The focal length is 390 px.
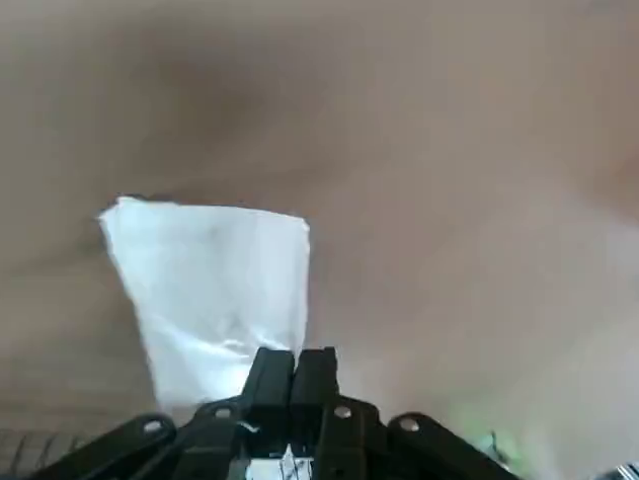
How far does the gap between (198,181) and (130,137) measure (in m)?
0.034

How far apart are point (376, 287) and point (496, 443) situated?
0.324 meters

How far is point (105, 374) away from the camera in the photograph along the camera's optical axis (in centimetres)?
23.1

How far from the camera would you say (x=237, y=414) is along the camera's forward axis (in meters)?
0.100

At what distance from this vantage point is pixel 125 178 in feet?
0.574

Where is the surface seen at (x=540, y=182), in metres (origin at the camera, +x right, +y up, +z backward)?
(0.140, 0.036, -0.246)

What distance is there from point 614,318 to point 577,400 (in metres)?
0.134

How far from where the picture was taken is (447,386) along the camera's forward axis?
34.5 cm

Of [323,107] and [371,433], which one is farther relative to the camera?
[323,107]

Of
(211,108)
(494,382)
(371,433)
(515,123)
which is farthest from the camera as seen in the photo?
(494,382)

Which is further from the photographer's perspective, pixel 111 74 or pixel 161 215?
pixel 161 215

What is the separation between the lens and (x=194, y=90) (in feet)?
0.538

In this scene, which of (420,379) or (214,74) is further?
(420,379)

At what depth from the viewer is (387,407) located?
1.103ft

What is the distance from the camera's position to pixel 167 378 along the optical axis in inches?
9.07

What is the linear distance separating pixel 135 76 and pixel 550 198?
0.819ft

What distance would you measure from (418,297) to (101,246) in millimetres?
196

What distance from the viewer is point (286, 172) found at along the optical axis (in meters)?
0.195

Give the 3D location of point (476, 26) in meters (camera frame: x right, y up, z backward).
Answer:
(0.073, 0.100, -0.183)

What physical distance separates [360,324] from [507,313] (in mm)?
131

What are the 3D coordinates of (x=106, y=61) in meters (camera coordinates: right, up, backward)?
(-0.082, 0.069, -0.150)

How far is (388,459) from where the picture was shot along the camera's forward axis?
0.091 meters

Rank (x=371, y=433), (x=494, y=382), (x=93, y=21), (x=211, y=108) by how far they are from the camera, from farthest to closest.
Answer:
1. (x=494, y=382)
2. (x=211, y=108)
3. (x=93, y=21)
4. (x=371, y=433)
